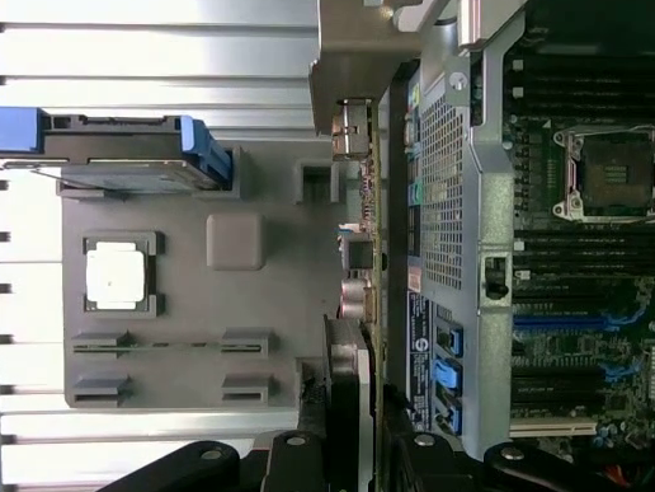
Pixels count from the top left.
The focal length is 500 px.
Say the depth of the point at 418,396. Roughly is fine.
388 millimetres
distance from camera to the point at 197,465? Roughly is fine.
94 millimetres
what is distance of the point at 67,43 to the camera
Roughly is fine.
389 millimetres
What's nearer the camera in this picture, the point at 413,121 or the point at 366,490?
the point at 366,490
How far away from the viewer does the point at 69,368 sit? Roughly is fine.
384 millimetres
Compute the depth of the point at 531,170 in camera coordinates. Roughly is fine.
384 millimetres
